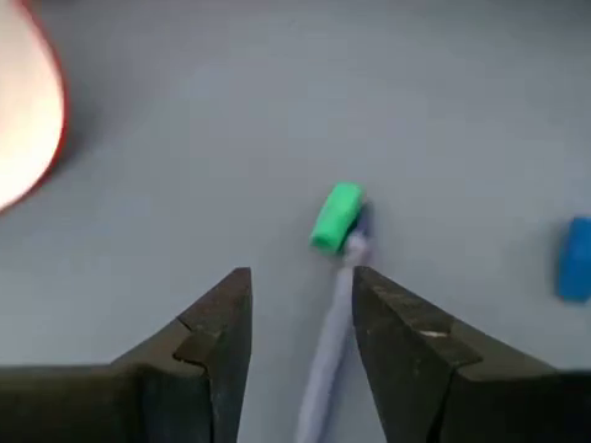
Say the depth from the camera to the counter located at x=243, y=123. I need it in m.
The distance from the camera to the counter located at x=243, y=123 is 0.151m.
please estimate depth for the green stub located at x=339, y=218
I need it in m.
The green stub located at x=339, y=218 is at a depth of 0.128m.
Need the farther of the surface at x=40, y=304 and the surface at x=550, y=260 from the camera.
Ranking the surface at x=40, y=304 and the surface at x=550, y=260 by depth, the farther comes out as the surface at x=40, y=304.
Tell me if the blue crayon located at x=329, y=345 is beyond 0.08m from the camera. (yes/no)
Yes.
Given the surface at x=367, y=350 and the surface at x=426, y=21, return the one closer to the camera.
The nearer to the camera, of the surface at x=367, y=350 and the surface at x=426, y=21, is the surface at x=367, y=350.
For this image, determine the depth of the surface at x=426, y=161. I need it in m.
The photo places the surface at x=426, y=161 at a depth of 0.138m.
